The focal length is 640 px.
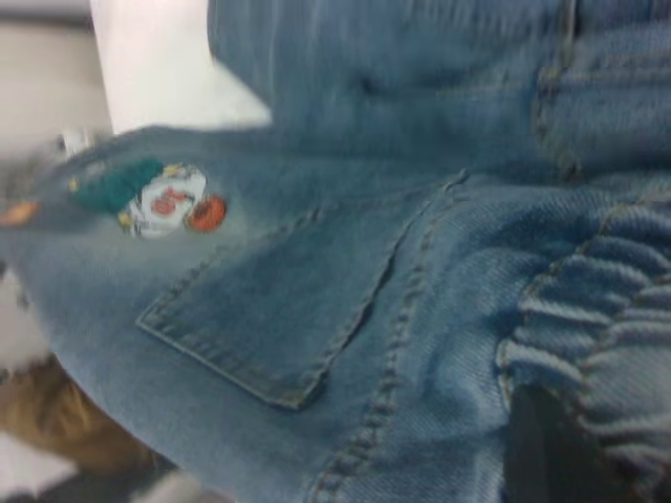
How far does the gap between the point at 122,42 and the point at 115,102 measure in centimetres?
10.4

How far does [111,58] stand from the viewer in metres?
0.856

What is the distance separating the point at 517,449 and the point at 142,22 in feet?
2.334

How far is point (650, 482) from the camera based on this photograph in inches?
4.35

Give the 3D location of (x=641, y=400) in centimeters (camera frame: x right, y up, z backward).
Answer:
(5.5, -2.6, -11.5)

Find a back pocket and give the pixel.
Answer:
[284, 315]

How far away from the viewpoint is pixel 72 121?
0.944 metres

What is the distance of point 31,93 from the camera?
34.93 inches

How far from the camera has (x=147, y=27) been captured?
0.700 metres

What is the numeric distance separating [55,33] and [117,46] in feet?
0.453

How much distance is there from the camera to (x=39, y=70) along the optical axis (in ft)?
2.901

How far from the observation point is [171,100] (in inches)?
26.83

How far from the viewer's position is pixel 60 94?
3.002 ft

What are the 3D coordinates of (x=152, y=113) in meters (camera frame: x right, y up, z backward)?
(-0.207, 0.168, -0.747)
